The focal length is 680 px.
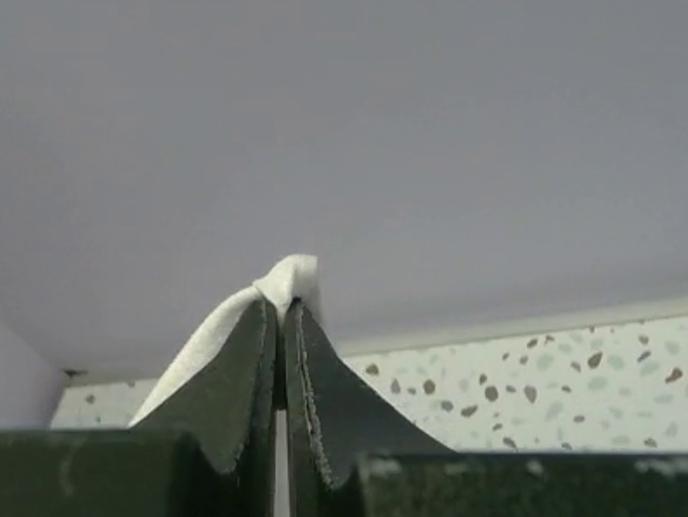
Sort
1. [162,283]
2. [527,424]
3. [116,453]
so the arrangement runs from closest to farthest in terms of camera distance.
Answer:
[116,453] → [527,424] → [162,283]

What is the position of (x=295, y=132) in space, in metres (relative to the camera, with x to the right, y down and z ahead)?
(-0.047, -0.120, 0.647)

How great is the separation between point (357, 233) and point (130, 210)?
258mm

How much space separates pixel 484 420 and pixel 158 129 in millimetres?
452

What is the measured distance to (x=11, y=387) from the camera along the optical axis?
97.7 centimetres

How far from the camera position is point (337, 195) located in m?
0.705

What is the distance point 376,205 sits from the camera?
70.9 cm

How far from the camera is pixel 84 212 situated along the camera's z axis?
77.0 centimetres

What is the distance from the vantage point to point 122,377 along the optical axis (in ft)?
3.264

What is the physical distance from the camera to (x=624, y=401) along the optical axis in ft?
2.277

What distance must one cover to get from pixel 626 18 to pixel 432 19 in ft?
0.477

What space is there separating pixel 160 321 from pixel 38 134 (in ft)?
1.071

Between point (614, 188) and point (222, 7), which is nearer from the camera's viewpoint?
point (222, 7)

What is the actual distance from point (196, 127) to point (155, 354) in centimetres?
44.6

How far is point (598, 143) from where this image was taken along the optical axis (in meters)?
0.620

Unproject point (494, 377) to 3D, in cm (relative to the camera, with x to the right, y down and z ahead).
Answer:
(16.3, 12.9, 76.5)

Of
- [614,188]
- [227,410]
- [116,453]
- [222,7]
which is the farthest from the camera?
[614,188]

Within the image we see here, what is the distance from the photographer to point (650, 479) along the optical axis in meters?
0.034

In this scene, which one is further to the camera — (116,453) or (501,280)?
(501,280)

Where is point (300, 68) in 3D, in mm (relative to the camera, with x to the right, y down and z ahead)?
(-39, -167, 593)

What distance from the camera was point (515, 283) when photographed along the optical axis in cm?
77.6

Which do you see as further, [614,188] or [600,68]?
[614,188]

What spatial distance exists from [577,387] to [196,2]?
1.724ft
